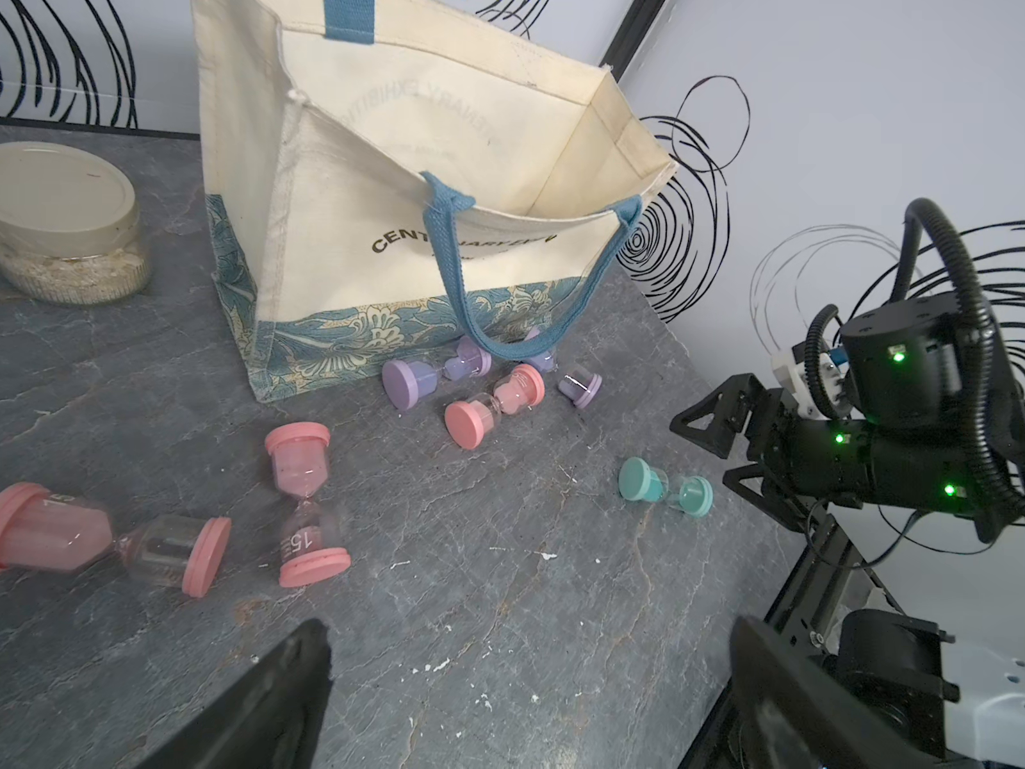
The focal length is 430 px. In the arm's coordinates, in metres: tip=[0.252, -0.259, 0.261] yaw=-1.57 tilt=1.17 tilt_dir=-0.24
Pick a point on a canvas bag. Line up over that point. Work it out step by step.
Canvas bag: at (398, 166)
Where the gripper would land: (335, 696)
Gap right in the picture ≈ -0.054 m (measured parallel to the ground, though from here the point appears right of the landing spot)
Gap up in the picture ≈ 0.196 m
Picture right, in the arm's axes = (cos(yaw), sin(yaw)) = (cos(-1.57), sin(-1.57)) = (0.001, -1.000)
Picture up, in the arm's axes = (-sin(yaw), cos(yaw)) = (1.000, 0.001)
Move = gap right × picture right + gap up × picture up = -0.054 × (0.001, -1.000) + 0.196 × (1.000, 0.001) = (0.196, 0.054) m
Goal = tip + move = (0.252, -0.259) + (0.196, 0.054) = (0.448, -0.205) m
Distance to move = √(0.196² + 0.054²) = 0.203 m
Already lined up (within 0.02 m)? 0.203 ≥ 0.02, so no
